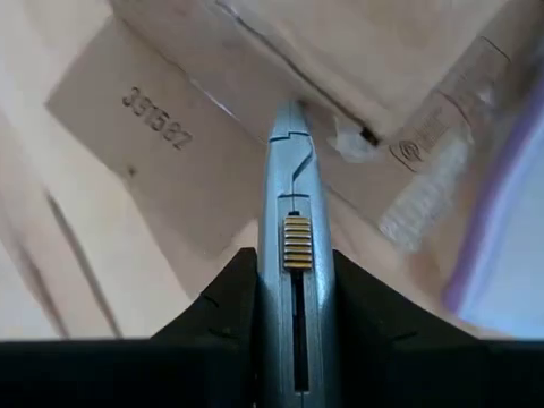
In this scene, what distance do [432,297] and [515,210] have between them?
72 millimetres

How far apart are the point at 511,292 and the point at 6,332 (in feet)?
1.04

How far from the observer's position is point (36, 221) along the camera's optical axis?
231 millimetres

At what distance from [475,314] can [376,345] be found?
18.6 centimetres

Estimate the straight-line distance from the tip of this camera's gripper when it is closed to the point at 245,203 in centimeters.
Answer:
12.5

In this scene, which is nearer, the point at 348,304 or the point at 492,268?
the point at 348,304

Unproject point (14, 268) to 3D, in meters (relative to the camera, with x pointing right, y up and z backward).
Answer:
(-0.169, -0.042, -0.232)

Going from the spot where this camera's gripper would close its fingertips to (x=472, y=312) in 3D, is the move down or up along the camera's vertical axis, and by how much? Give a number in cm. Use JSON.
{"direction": "down", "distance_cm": 4.3}

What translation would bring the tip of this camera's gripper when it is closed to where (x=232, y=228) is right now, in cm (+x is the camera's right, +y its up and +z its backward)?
(-3.1, 0.3, -12.3)

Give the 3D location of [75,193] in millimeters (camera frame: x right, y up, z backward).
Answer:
(-127, 7, -231)

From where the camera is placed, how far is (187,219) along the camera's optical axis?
0.23 m

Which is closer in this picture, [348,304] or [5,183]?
[348,304]

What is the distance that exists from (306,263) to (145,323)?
187 millimetres

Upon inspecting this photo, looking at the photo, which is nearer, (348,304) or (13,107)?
(348,304)

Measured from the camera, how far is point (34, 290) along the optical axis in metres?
0.23

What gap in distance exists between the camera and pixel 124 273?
23.2cm

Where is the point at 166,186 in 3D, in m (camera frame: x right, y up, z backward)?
(-0.068, 0.011, -0.231)

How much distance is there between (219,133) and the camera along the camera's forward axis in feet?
0.75

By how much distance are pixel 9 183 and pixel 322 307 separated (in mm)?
241

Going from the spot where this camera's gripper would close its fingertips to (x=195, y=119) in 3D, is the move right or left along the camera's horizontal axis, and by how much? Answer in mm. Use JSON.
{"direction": "left", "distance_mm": 54}

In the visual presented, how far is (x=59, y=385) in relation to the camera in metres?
0.03

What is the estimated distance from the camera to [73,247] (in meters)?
0.23

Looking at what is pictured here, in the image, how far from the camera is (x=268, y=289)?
7.9 centimetres

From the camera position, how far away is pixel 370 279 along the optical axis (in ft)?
0.27

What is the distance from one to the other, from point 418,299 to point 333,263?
0.17 meters
